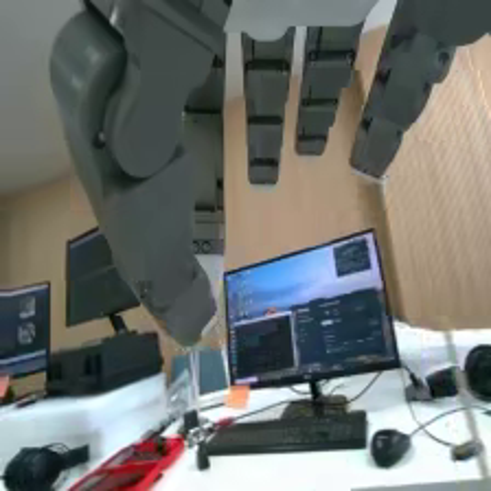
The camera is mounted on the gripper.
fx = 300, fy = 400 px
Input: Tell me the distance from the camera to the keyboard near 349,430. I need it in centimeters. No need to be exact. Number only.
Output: 72
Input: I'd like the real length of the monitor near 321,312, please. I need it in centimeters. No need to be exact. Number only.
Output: 52
